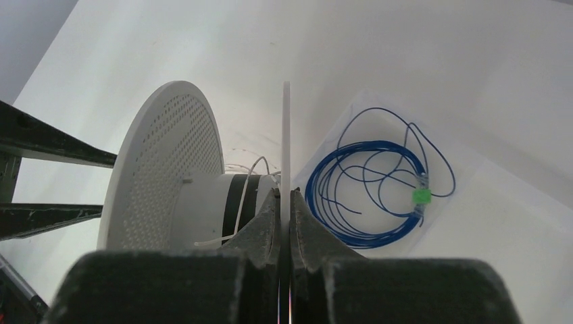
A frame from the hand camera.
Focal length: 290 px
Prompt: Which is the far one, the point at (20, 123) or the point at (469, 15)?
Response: the point at (469, 15)

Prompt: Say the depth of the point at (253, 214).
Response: 158 mm

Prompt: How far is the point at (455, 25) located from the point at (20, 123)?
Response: 447 mm

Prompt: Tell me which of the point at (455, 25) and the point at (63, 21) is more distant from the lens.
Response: the point at (63, 21)

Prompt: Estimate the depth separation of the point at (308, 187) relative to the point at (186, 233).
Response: 218 mm

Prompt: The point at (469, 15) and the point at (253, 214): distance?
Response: 394 mm

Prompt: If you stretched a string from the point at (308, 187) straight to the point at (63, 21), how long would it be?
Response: 660 mm

